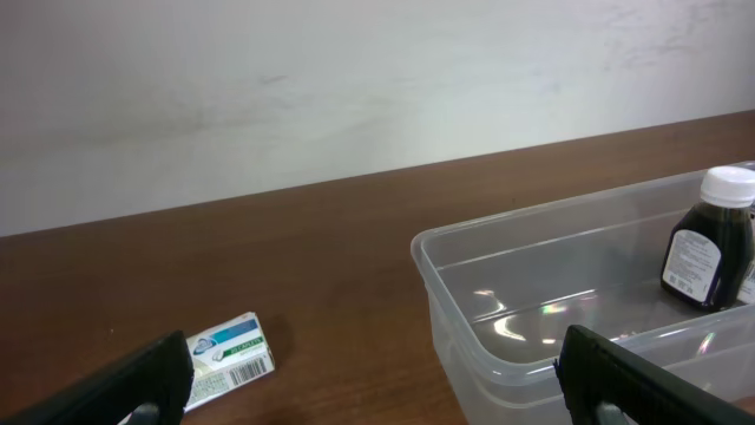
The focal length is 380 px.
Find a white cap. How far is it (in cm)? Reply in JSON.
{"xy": [727, 190], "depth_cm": 27.0}
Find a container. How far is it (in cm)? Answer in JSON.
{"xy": [538, 269], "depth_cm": 31.5}
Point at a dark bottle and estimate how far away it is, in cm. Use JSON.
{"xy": [709, 252], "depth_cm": 28.6}
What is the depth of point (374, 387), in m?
0.285
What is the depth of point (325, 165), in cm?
61.0
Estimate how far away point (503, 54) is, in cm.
58.2
